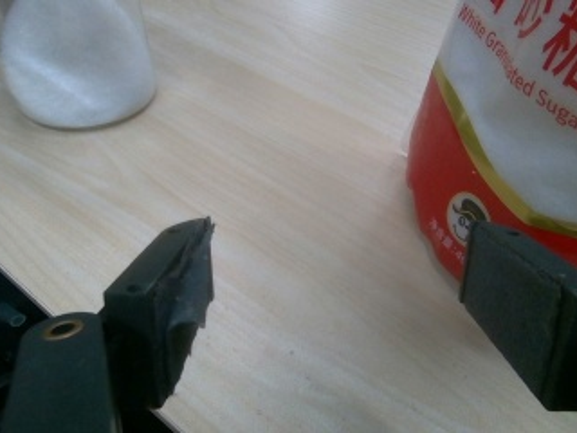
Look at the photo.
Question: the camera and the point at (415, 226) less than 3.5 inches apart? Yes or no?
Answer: No.

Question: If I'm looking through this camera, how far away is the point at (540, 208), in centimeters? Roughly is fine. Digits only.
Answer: 12

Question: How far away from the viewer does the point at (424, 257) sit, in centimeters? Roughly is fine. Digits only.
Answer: 18

